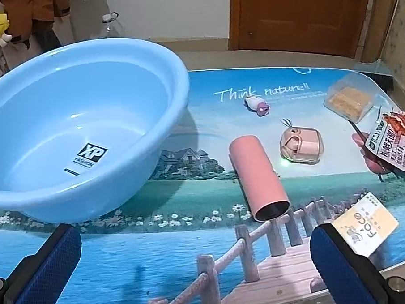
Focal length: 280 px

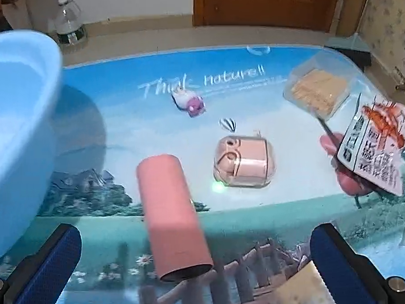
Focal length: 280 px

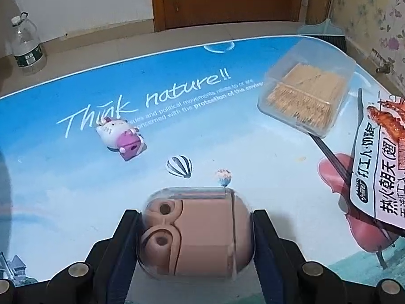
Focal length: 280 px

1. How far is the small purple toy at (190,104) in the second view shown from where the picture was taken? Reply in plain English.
The small purple toy at (190,104) in the second view shown sits 0.265 meters from the camera.
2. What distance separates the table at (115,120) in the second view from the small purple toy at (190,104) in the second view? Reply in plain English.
In the real scene, the table at (115,120) in the second view and the small purple toy at (190,104) in the second view are separated by 0.077 meters, point to point.
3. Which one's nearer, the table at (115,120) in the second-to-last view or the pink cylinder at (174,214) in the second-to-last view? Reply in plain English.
Looking at the table at (115,120) in the second-to-last view and the pink cylinder at (174,214) in the second-to-last view, what sits nearer the lens is the pink cylinder.
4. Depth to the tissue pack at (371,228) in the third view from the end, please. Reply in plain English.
From where the picture was taken, the tissue pack at (371,228) in the third view from the end is about 0.207 meters away.
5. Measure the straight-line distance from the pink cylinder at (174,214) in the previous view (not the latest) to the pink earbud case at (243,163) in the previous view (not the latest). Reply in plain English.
The pink cylinder at (174,214) in the previous view (not the latest) and the pink earbud case at (243,163) in the previous view (not the latest) sit about 0.067 meters from each other.
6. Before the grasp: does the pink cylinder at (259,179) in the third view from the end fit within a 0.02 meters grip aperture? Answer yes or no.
no
